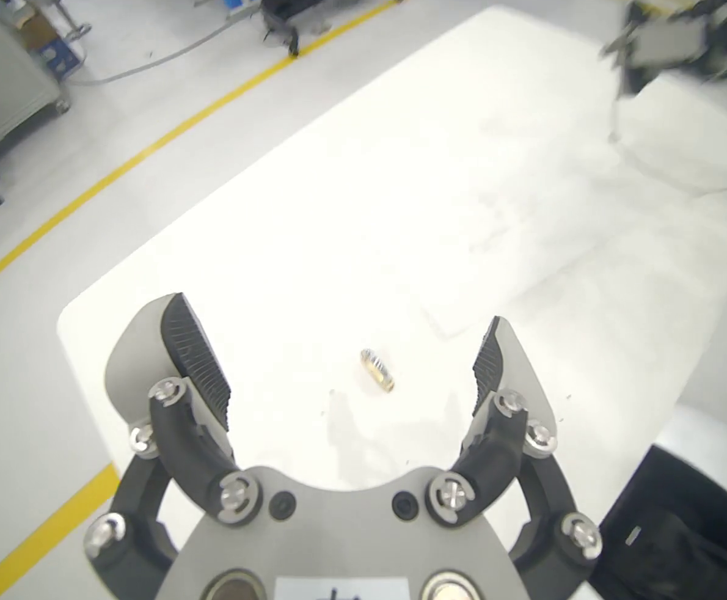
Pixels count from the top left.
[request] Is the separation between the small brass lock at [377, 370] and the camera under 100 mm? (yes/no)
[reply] No.
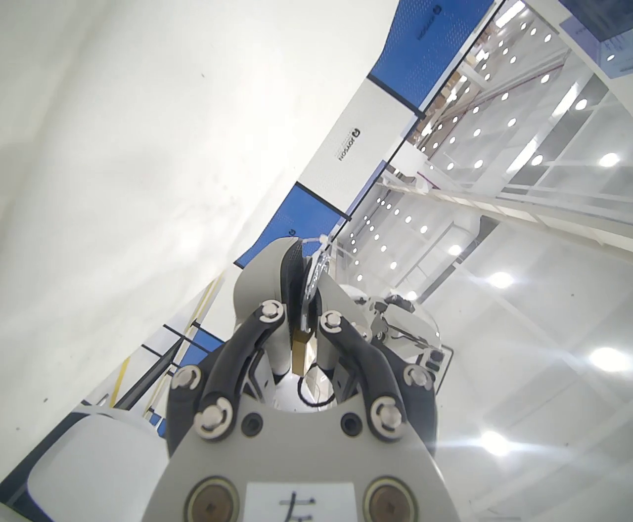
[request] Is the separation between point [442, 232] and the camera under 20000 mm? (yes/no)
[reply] Yes.
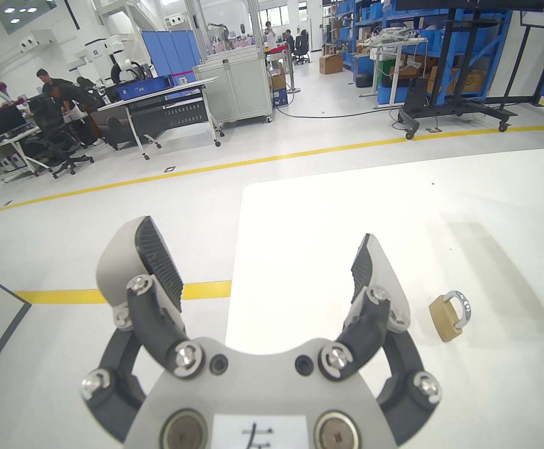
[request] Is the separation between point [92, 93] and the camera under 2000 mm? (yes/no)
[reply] No.
